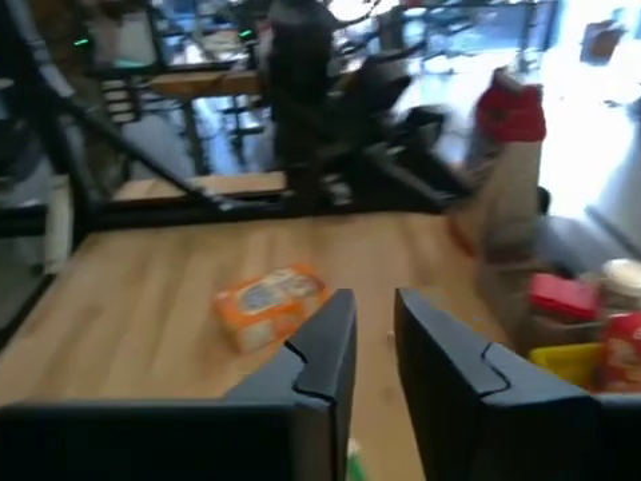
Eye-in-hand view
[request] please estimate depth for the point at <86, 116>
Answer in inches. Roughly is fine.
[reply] That's 25 in.
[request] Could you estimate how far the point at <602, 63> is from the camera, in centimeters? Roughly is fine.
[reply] 418 cm or so.
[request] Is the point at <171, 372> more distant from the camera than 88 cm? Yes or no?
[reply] No
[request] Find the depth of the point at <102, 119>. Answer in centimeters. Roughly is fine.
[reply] That's 65 cm.
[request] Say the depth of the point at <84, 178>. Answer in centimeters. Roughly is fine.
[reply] Approximately 70 cm.
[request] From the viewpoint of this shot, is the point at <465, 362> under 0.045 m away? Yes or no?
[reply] No
